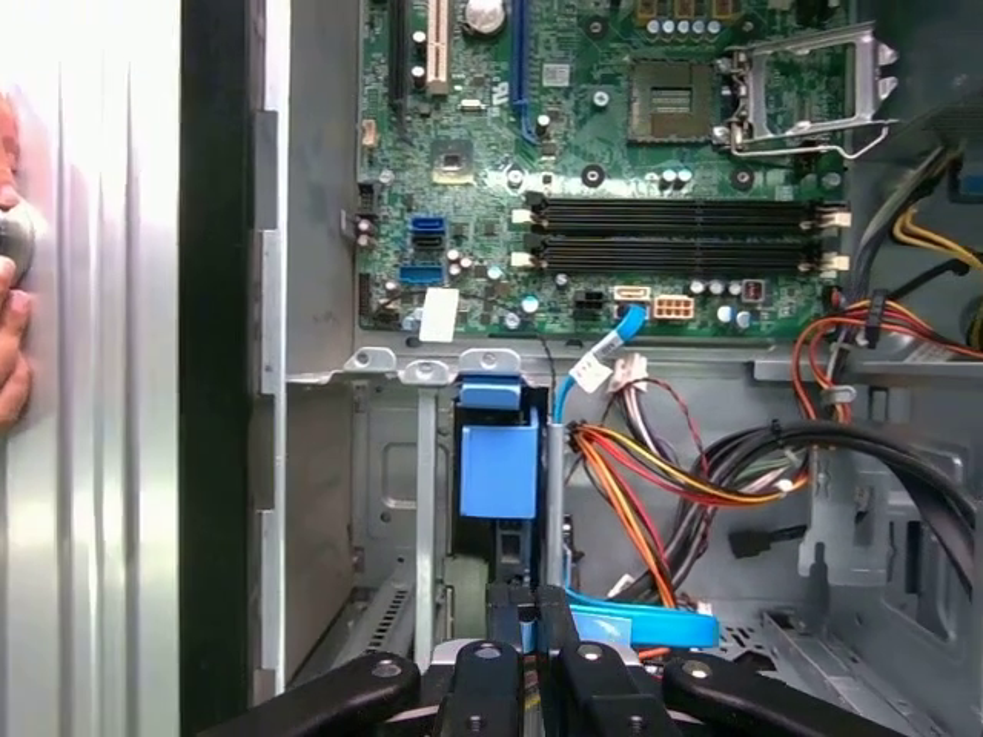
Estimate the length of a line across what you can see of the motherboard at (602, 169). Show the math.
True span ≈ 24.4 cm
Edges: (358, 169), (842, 169)
Span in the image = 842 − 358 = 484 px
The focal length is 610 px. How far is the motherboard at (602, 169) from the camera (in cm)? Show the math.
Distance from the camera = focal length × true span / span in the image = 610 × 24.4 / 484 = 30.8 cm
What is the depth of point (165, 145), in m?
0.34
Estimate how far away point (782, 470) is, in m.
0.28
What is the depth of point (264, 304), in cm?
16.4
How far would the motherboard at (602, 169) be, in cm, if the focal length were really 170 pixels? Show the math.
Distance from the camera = focal length × true span / span in the image = 170 × 24.4 / 484 = 8.6 cm
